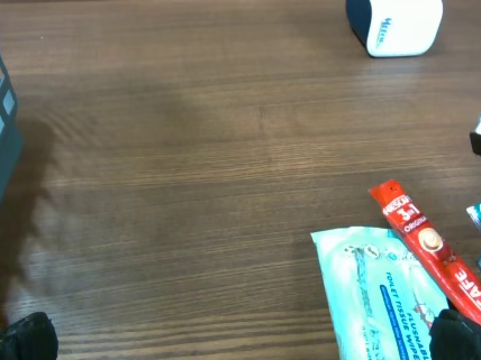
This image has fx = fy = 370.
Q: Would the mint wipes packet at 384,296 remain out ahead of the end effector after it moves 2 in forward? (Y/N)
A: Y
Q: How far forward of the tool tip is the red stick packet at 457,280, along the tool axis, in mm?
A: Approx. 107 mm
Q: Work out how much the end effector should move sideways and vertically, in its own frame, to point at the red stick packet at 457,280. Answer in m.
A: 0.131 m to the right / 0.068 m down
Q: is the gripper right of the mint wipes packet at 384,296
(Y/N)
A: N
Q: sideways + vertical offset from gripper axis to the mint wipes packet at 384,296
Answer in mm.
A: 83 mm to the right / 72 mm down
